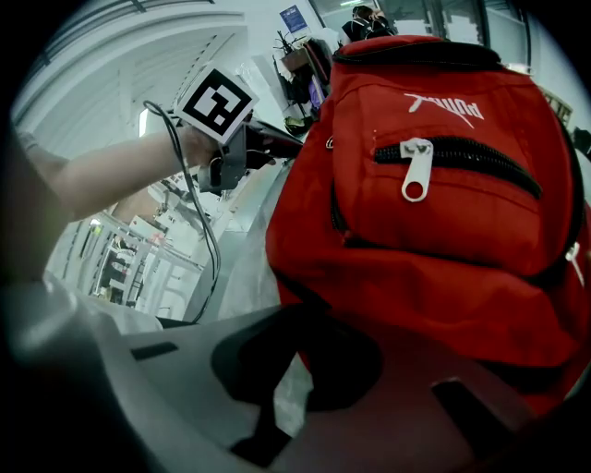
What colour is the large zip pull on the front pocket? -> White
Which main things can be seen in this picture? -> A backpack, an arm, a black-and-white marker, a cable and gripper fingers
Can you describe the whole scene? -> A wide fisheye view shows a backpack with zipped pockets standing close to the camera, with dark gripper fingers at the bottom edge. On the left, a bare arm reaches in beside a device carrying a square black-and-white marker and a cable. Behind them is a bright indoor room with a white ceiling and cluttered equipment.
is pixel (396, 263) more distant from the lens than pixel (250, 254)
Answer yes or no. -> no
